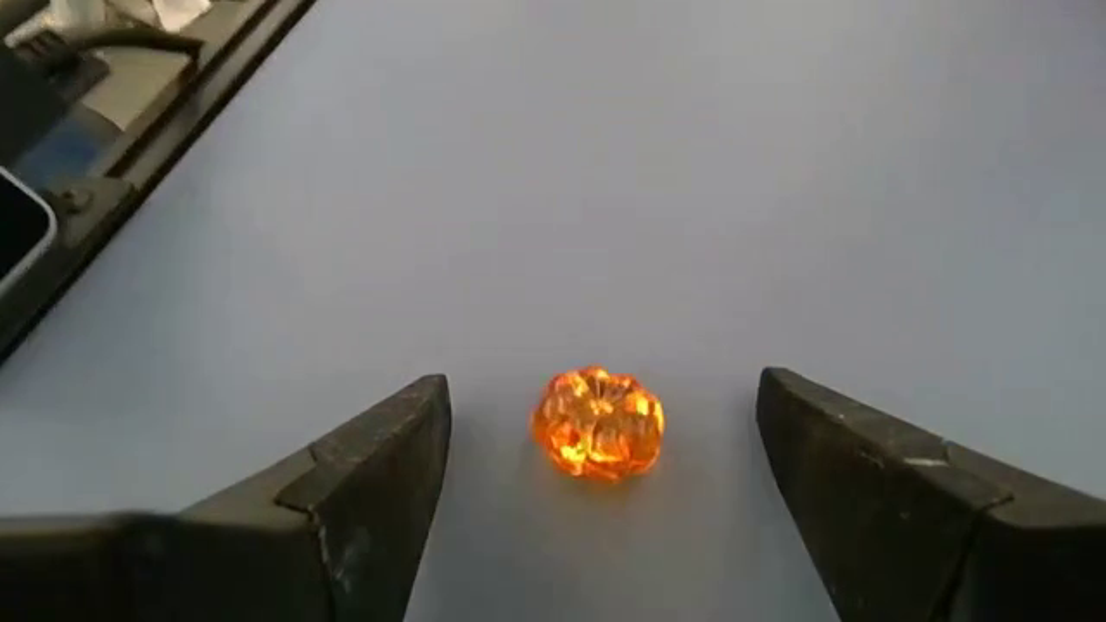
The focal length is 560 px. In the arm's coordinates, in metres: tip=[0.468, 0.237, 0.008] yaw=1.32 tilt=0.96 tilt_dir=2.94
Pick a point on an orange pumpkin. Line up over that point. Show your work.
Orange pumpkin: at (598, 420)
Going straight down, the gripper lands at: (603, 403)
Error right in the image ~ -0.002 m
Error up in the image ~ -0.006 m
Image right, in the arm's axes = (cos(yaw), sin(yaw)) = (cos(1.32), sin(1.32)) = (0.248, 0.969)
Image up, in the arm's axes = (-sin(yaw), cos(yaw)) = (-0.969, 0.248)
Move = error right * image right + error up * image up = -0.002 * (0.248, 0.969) + (-0.006) * (-0.969, 0.248) = (0.005, -0.003) m
Target = tip + move = (0.468, 0.237) + (0.005, -0.003) = (0.473, 0.234) m
Length of the move = sqrt(0.005**2 + (-0.003)**2) = 0.006 m
Lined up to begin with (within 0.02 m)? 0.006 < 0.02, so yes
